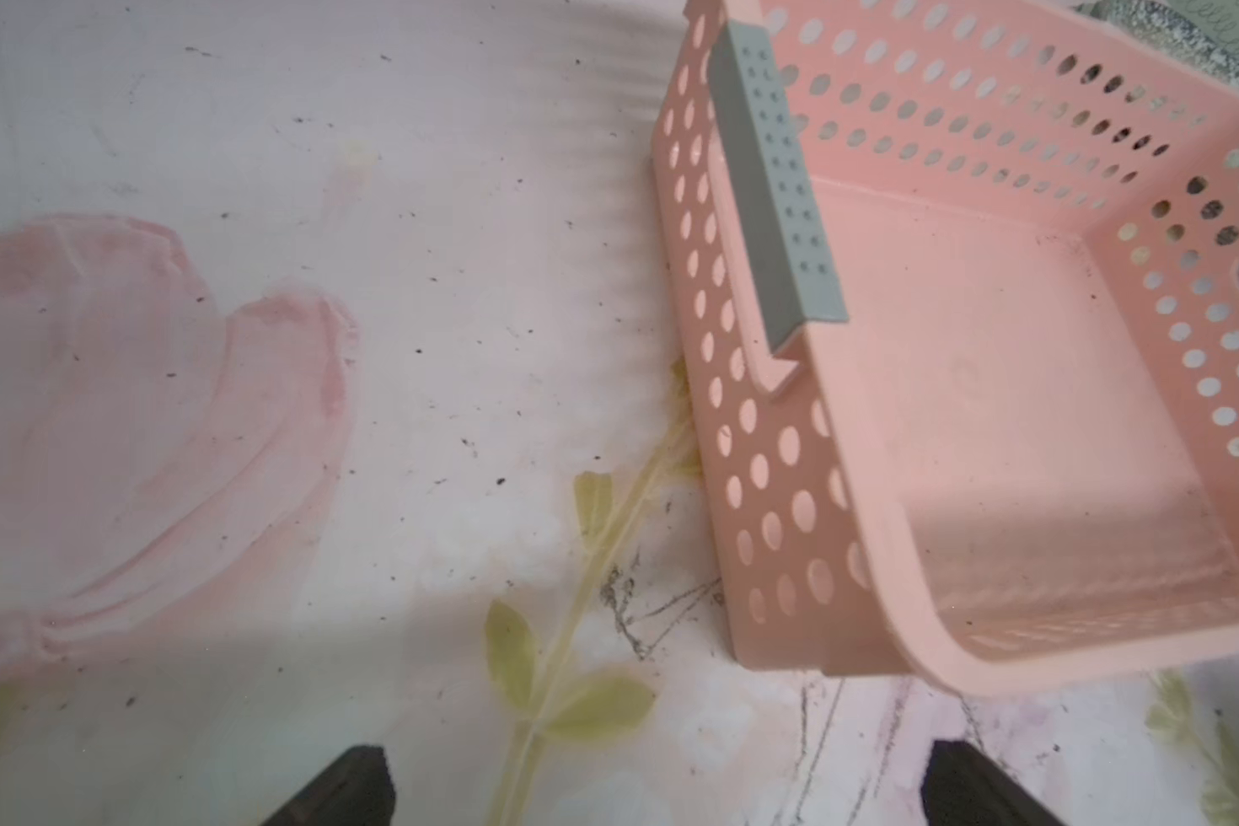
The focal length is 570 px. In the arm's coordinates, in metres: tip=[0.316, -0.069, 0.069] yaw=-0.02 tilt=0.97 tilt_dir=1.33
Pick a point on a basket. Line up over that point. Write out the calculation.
Basket: pixel (1036, 480)
Where the gripper would land: (590, 772)
Gap right in the picture ≈ 0.182 m
Gap up in the picture ≈ 0.099 m
Picture right, in the arm's axes = (cos(yaw), sin(yaw)) = (cos(-0.02), sin(-0.02)) = (1.000, -0.020)
Picture up, in the arm's axes = (-sin(yaw), cos(yaw)) = (0.020, 1.000)
Move = gap right * picture right + gap up * picture up = 0.182 * (1.000, -0.020) + 0.099 * (0.020, 1.000) = (0.184, 0.095) m
New position = tip + move = (0.316, -0.069) + (0.184, 0.095) = (0.500, 0.026) m
Distance to move = sqrt(0.184^2 + 0.095^2) = 0.207 m
Lined up to begin with (within 0.02 m)? 0.207 >= 0.02, so no
